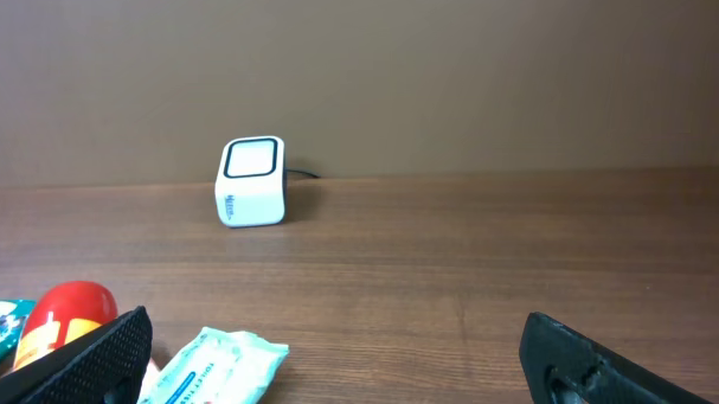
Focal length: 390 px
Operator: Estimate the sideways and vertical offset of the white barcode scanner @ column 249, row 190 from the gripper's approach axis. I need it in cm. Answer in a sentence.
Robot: The sideways and vertical offset from the gripper's axis to the white barcode scanner @ column 249, row 190 is 11.6 cm left and 13.7 cm down.
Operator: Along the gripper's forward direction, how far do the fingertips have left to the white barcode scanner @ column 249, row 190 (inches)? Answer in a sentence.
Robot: To be level with the white barcode scanner @ column 249, row 190, the gripper must still advance 15.0 in.
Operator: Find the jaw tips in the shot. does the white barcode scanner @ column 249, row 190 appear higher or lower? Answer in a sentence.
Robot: In the shot, the white barcode scanner @ column 249, row 190 appears higher than the jaw tips.
